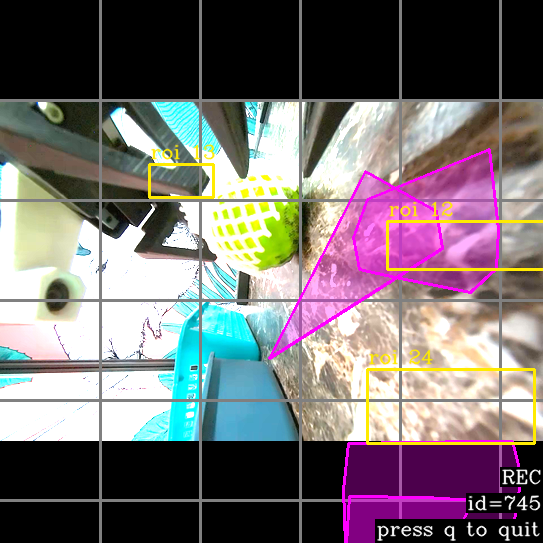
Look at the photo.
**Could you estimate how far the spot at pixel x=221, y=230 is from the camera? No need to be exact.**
13 cm.

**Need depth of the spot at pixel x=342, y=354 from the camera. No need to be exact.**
9 cm.

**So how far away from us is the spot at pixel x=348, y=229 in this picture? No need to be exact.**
10 cm.

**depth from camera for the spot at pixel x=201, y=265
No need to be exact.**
71 cm.

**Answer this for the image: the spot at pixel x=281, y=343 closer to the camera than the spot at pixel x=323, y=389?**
No.

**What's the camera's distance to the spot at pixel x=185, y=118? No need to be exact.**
65 cm.

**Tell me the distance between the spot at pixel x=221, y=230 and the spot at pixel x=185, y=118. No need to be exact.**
75 cm.

